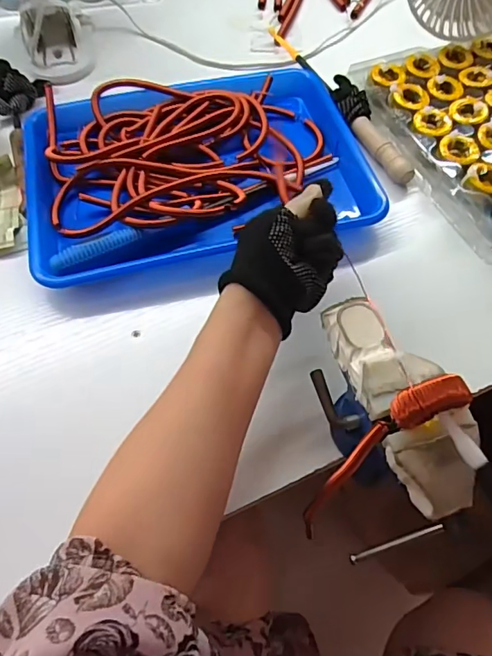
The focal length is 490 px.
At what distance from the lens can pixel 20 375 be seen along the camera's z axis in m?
0.399

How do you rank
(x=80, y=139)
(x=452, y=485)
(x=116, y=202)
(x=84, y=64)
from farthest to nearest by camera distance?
(x=84, y=64), (x=80, y=139), (x=116, y=202), (x=452, y=485)

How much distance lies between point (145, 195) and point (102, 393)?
19.5cm

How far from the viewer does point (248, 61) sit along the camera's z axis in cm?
64.0

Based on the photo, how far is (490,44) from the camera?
0.575 meters

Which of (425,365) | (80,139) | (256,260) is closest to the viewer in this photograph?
(425,365)

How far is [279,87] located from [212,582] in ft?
1.715

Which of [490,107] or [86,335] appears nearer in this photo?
[86,335]

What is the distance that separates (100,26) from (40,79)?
0.134m

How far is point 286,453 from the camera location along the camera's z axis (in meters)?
0.372

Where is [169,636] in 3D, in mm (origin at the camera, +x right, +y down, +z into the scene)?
(-34, 137, 217)

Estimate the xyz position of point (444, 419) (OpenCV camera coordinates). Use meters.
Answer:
(0.109, 0.050, 0.268)

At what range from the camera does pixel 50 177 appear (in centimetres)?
50.4

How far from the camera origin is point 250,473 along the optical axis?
0.356m

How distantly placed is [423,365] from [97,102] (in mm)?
450

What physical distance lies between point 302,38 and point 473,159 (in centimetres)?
31.9

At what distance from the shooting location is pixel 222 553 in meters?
0.433

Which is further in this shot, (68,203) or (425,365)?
(68,203)

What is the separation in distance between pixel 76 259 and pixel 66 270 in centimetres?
1.4

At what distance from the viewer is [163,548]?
0.262 m

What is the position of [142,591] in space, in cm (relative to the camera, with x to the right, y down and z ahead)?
(-4.8, 12.3, 22.8)

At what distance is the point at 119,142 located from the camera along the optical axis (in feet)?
1.700

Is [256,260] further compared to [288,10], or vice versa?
[288,10]
